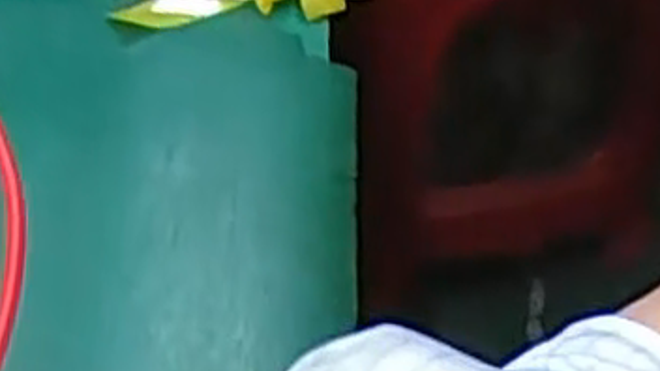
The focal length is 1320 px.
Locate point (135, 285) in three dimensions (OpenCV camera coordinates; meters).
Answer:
(-0.056, 0.029, 0.378)

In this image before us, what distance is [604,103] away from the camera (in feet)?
4.695

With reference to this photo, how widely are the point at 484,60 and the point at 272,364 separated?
1009 millimetres

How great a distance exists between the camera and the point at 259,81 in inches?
17.25

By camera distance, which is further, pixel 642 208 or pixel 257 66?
pixel 642 208

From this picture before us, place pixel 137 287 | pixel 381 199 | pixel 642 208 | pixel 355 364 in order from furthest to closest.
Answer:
1. pixel 642 208
2. pixel 381 199
3. pixel 137 287
4. pixel 355 364

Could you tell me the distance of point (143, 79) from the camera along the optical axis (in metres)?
0.430

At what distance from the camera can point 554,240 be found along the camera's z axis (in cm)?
119.7

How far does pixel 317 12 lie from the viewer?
45.8 cm

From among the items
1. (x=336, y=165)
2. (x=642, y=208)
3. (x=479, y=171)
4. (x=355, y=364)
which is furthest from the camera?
(x=479, y=171)

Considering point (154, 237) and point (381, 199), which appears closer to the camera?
point (154, 237)

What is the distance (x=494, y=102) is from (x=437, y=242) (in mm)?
306

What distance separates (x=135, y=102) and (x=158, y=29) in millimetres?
40

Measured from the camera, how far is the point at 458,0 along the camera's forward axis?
1029 millimetres

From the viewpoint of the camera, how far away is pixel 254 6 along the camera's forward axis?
0.456m

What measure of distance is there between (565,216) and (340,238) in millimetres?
828

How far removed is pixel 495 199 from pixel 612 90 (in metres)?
0.305

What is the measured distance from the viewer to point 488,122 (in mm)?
1429

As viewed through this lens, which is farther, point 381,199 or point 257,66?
point 381,199

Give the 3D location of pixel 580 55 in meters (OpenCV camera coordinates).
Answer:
(0.254, -0.132, 1.336)

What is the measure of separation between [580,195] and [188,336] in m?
0.877

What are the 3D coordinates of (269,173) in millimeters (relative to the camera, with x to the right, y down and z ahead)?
(-19, -4, 416)

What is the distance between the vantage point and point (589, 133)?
1472 millimetres
